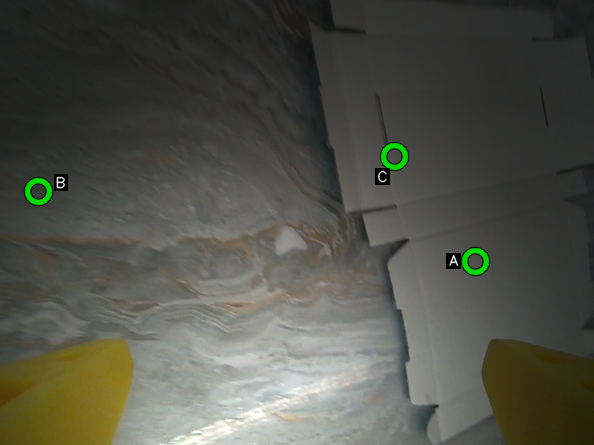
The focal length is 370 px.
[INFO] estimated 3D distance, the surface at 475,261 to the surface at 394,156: 115 millimeters.
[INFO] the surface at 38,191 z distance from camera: 185 millimeters.
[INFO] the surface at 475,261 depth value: 303 millimeters.
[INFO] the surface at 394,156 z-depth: 276 millimeters.
